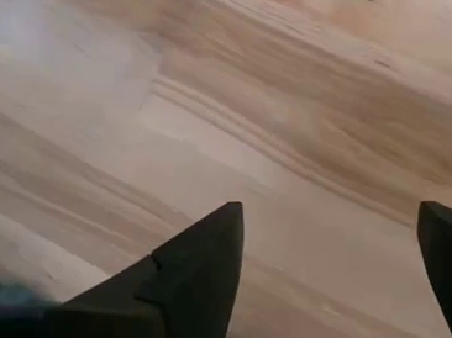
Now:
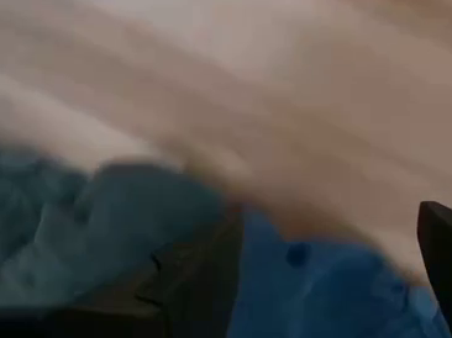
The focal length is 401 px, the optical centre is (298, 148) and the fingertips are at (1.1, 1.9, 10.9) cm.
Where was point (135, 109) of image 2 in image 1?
[126, 257]
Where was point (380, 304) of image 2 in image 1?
out of view
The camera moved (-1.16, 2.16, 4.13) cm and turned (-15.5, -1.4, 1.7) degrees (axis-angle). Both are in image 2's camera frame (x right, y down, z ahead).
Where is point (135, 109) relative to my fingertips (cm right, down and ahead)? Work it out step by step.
In image 1: (126, 257)
Lens distortion: small
Corrected for the turn = (126, 257) rotated by (15.5, 1.4, -1.7) degrees = (145, 150)
Shift in y = 150 − 109 = 41 px
Pixels from centre = 150 − 148 = 2 px
Depth = (focal length × move down − pixels from centre × move ahead) ÷ shift = (401 × 2.16 − 2 × 4.13) ÷ 41 = (866.16 − 8.26) ÷ 41 = 857.9 ÷ 41 = 20.9 cm
Right of the camera = (x − centre x) × depth ÷ focal length = (135 − 298) × 20.9 ÷ 401 = -8.5 cm
Down from the camera = (y − centre y) × depth ÷ focal length = (109 − 148) × 20.9 ÷ 401 = -2.0 cm
Offset = (right, down, depth) − fingertips = (-8.5, -2.0, 20.9) − (1.1, 1.9, 10.9) = (-9.6, -3.9, 10.0) cm
Between the fingers? no
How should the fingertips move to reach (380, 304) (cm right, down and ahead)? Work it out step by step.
In image 1: out of view, so can't triangulate
Estimated depth ≈ 20.3 cm
Right of the camera = (x − centre x) × depth ÷ focal length = (380 − 298) × 20.3 ÷ 401 = 4.2 cm
Down from the camera = (y − centre y) × depth ÷ focal length = (304 − 148) × 20.3 ÷ 401 = 7.9 cm
Offset = (right, down, depth) − fingertips = (4.2, 7.9, 20.3) − (1.1, 1.9, 10.9) = (3.1, 6.0, 9.4) cm
Between the fingers? no
